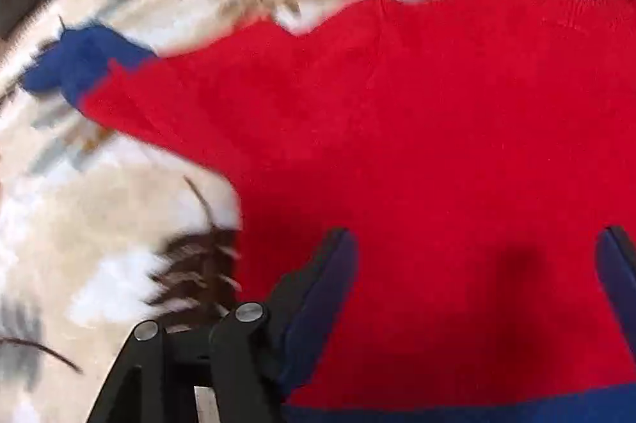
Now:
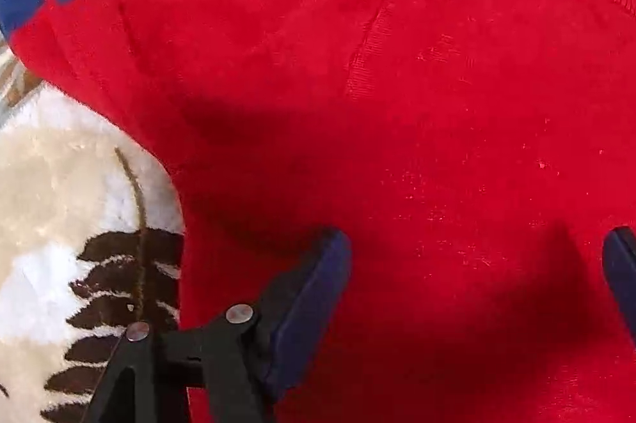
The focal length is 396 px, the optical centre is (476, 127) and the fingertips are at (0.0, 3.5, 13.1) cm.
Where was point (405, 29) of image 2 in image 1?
[394, 74]
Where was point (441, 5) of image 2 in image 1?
[420, 52]
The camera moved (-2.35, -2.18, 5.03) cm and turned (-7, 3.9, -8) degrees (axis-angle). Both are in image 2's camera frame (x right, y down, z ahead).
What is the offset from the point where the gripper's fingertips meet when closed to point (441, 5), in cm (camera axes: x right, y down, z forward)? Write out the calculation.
Match in image 1: (420, 52)
Lens distortion: small
Corrected for the turn = (420, 52) rotated by (7, -3.9, 8) degrees = (405, -10)
Disparity in x = 405 - 441 = -36 px
Pixels from centre = 405 - 476 = -71 px
Depth = (focal length * move right - pixels from centre * move ahead) / disparity = (396 * (-2.35) - (-71) * 5.03) / (-36) = (-930.6 - (-357.13)) / (-36) = -573.47 / (-36) = 15.9 cm
Right of the camera ~ -1.5 cm
Down from the camera ~ -5.1 cm
Offset = (right, down, depth) - fingertips = (-1.5, -5.1, 15.9) - (0.0, 3.5, 13.1) = (-1.5, -8.6, 2.8) cm
Between the fingers? no
